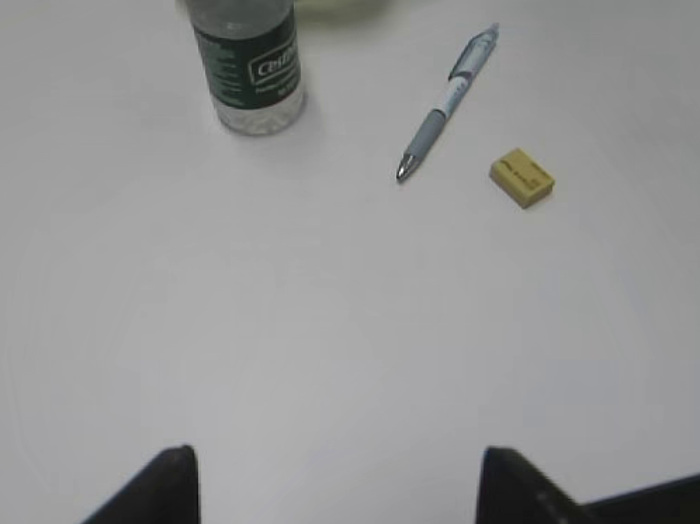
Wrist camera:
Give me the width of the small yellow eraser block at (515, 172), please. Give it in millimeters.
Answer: Approx. 24 mm.
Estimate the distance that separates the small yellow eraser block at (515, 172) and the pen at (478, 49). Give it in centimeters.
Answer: Approx. 10.4 cm.
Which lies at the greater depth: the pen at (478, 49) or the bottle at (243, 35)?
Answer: The pen.
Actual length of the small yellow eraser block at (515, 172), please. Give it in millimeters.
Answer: Approx. 34 mm.
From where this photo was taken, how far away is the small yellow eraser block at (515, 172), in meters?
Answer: Approx. 0.403 m.
